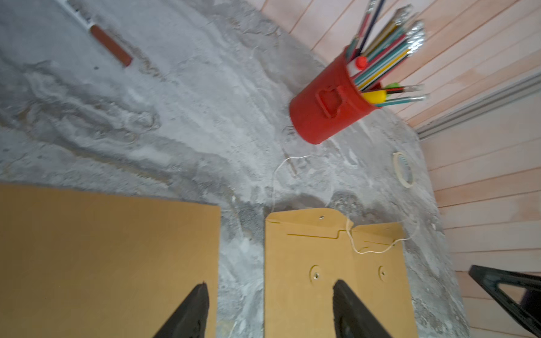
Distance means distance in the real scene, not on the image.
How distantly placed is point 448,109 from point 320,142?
1.980 ft

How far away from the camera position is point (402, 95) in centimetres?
54.4

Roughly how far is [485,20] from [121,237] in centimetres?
74.0

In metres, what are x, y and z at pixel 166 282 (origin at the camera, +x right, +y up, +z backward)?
(-0.093, -0.095, -0.181)

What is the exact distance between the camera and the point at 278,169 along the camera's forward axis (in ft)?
0.981

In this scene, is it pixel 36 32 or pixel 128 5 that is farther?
pixel 128 5

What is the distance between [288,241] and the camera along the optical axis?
0.870 ft

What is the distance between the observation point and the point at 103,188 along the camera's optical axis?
0.584ft

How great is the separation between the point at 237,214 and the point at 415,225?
0.470m

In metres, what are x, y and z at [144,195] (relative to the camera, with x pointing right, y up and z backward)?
(-0.120, -0.024, -0.194)

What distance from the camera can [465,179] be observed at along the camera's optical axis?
2.103 ft

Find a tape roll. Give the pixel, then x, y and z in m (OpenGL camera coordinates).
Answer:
(403, 169), at (0.356, -0.002, -0.547)

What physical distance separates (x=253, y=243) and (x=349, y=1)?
47.1 cm

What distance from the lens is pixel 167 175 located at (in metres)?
0.211

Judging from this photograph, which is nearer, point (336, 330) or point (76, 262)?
point (336, 330)

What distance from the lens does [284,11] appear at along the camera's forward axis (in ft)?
1.417

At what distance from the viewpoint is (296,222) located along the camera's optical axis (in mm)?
272

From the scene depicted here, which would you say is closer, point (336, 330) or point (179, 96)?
point (336, 330)
